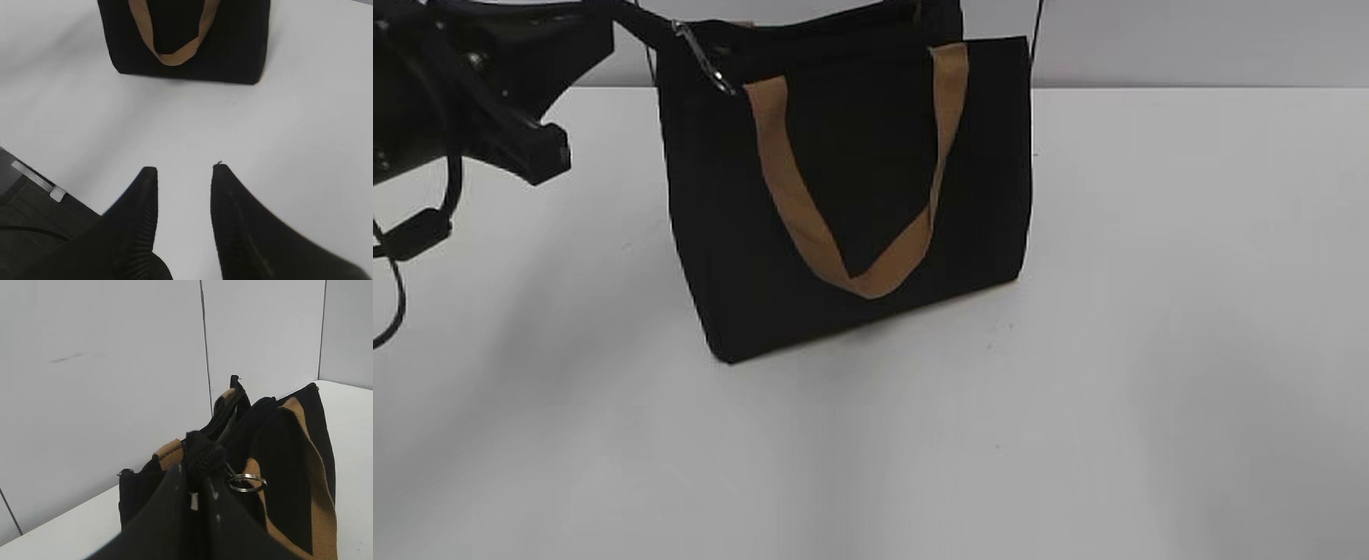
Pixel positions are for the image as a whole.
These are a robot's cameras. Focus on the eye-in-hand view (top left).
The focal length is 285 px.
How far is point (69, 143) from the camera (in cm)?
43.6
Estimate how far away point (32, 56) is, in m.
0.554
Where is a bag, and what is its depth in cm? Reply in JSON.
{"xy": [233, 41], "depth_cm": 40.4}
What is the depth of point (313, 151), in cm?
38.3
